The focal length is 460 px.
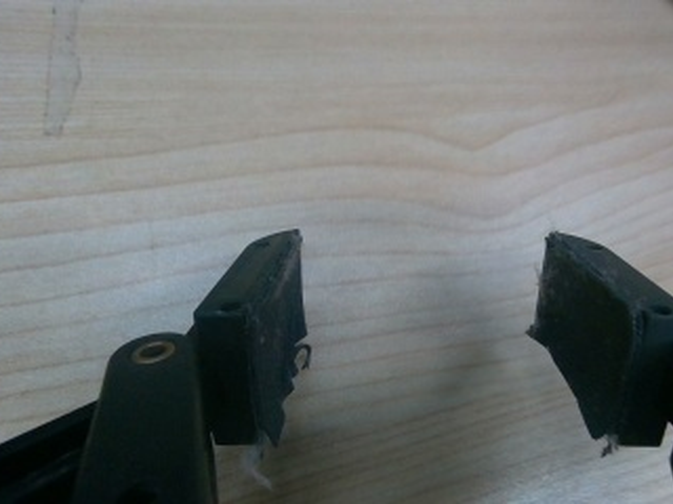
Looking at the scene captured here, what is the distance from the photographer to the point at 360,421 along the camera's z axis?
0.331 feet

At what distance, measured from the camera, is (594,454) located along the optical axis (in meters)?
0.100

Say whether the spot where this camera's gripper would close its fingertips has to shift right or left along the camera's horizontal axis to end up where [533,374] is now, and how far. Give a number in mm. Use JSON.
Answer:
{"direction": "right", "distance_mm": 28}

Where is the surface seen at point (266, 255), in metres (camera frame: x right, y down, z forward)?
(-0.013, 0.001, 0.085)

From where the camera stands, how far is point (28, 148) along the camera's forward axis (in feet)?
0.422

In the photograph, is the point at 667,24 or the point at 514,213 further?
the point at 667,24

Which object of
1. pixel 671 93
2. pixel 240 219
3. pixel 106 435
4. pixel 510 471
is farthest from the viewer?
pixel 671 93

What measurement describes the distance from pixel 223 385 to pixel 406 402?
49 mm

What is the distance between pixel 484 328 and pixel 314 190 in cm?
5.9

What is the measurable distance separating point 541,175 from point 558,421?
7.3 centimetres

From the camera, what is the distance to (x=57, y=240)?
11.7cm

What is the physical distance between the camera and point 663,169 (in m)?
0.141

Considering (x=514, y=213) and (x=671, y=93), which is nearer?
(x=514, y=213)

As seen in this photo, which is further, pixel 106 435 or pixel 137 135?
pixel 137 135

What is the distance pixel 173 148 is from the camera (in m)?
0.132

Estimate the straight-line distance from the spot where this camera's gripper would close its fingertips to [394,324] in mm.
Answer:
12

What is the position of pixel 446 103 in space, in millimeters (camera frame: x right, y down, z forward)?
(36, -49, 147)

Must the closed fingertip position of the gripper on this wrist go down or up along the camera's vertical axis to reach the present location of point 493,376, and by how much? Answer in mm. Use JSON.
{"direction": "down", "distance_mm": 23}

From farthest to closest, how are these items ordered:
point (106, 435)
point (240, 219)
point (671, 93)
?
point (671, 93) > point (240, 219) > point (106, 435)

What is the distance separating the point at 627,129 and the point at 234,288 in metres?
0.146

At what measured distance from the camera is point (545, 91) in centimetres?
15.3

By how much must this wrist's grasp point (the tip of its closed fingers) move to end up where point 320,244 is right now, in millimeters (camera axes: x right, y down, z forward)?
(-24, -10, 8)

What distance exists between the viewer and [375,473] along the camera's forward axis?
0.096 m

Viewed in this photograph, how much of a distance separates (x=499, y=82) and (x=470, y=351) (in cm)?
9.7

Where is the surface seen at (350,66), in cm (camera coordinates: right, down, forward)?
(0.5, -6.2, 15.1)

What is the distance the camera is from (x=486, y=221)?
0.127 metres

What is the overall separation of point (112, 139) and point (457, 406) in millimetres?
115
